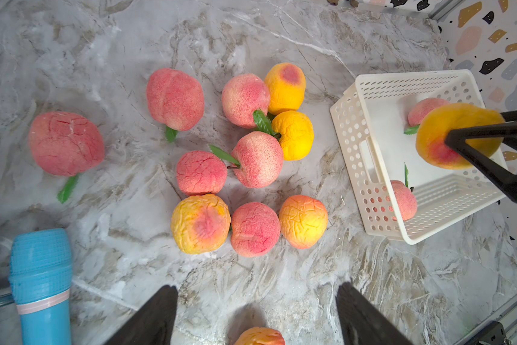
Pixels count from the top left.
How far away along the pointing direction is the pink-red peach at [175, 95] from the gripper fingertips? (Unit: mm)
roughly 192 millimeters

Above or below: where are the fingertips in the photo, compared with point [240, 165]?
below

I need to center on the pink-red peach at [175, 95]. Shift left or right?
left

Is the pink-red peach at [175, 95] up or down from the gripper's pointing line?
up

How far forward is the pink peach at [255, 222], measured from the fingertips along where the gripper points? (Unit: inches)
roughly 5.3 inches

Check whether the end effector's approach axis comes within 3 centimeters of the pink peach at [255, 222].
no

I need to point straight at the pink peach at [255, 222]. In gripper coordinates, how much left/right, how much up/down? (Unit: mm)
left by 2 millimeters, then down by 66 millimeters

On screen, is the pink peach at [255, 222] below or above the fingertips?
above

